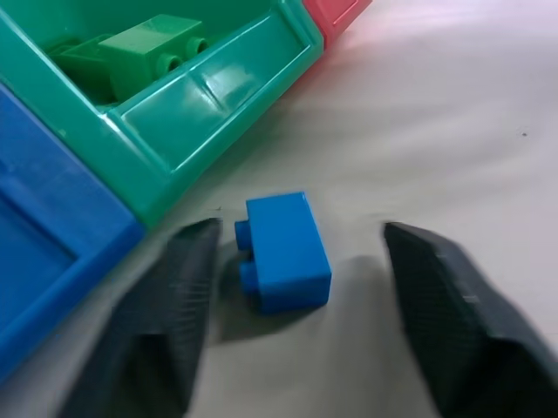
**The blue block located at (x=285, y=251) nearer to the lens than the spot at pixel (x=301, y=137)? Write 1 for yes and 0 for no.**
1

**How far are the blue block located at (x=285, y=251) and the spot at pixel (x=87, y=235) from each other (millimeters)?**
Around 47 millimeters.

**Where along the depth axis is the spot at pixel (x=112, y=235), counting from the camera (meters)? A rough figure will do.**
Close to 0.07 meters.

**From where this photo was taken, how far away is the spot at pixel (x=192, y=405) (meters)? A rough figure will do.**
About 0.08 meters from the camera.

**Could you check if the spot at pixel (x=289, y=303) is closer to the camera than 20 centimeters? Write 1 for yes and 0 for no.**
1

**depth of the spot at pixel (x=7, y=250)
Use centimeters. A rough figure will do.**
It's roughly 6 centimeters from the lens.

